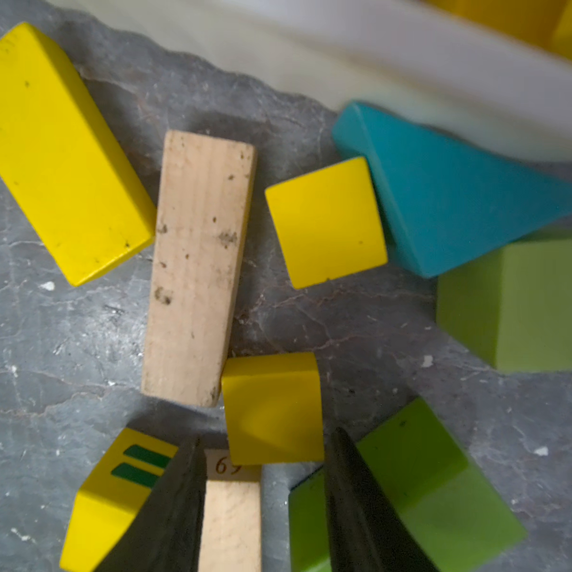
<question>If someone meant to list the cube at <327, 223> and the bar from left to right but mistakenly went right to left, which would they name first, the cube at <327, 223> or the bar?
1: the bar
2: the cube</question>
<answer>2: the cube</answer>
<question>If a laser pointer held at the teal wedge put its dot on the bar, in which direction across the image was it shining, right or left?
1: left
2: right</question>
<answer>1: left</answer>
<question>If the image is given a quarter turn counterclockwise, would the teal wedge end up below or above the cube at <327, 223>?
1: above
2: below</question>
<answer>1: above</answer>
